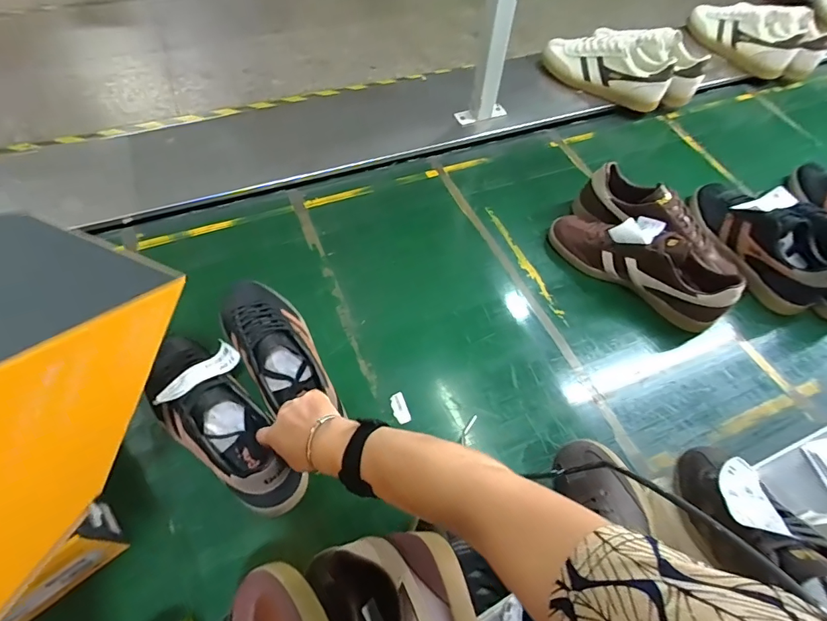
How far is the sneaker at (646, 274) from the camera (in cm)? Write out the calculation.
Edge pixels: (558, 217), (725, 312)
Physical size parallel to the image plane: about 33.6 cm
Size in pixels = sqrt((725 - 558)^2 + (312 - 217)^2) = 192 px
Focal length: about 440 px
Depth = focal length * physical size / size in pixels = 440 * 33.6 / 192 = 77.0 cm
